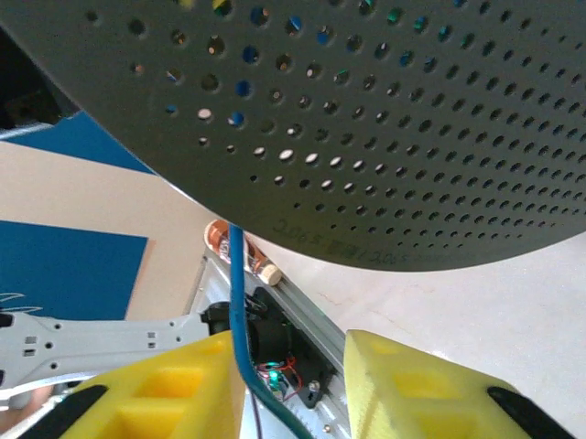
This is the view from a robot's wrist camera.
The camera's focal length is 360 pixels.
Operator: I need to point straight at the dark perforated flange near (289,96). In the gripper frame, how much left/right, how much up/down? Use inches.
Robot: left 0.1, up 2.3
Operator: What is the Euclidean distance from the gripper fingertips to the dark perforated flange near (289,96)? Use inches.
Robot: 2.5
